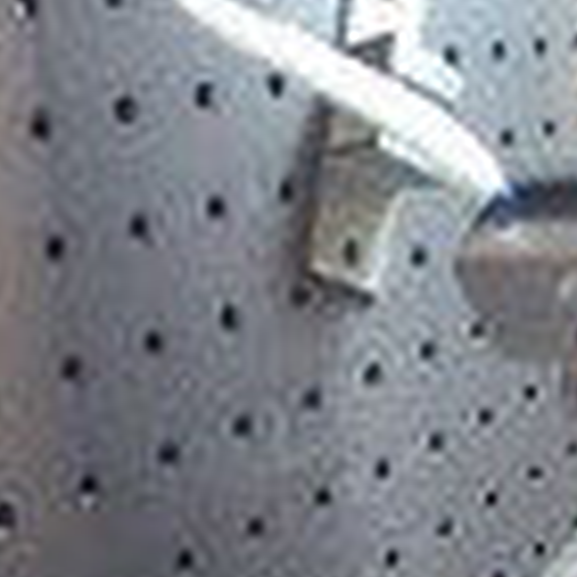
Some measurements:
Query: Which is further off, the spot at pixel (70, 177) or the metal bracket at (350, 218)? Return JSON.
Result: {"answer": "metal bracket at (350, 218)"}
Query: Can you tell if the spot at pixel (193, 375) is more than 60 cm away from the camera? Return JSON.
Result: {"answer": false}
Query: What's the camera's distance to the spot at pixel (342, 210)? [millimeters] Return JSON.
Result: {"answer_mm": 267}
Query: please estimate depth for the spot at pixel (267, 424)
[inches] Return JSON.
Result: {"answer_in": 10.2}
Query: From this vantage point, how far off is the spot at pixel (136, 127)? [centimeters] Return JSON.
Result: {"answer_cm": 23.3}
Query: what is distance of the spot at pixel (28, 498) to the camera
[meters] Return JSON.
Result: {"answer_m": 0.219}
